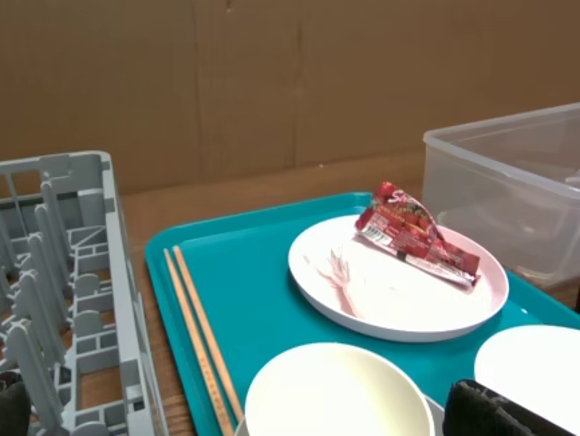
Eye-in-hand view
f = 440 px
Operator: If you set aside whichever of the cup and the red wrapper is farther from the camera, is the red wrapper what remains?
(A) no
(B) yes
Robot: (A)
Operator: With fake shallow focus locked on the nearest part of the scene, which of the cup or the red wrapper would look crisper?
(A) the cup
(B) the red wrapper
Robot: (A)
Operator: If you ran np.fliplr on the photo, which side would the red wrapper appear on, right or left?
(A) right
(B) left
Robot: (B)
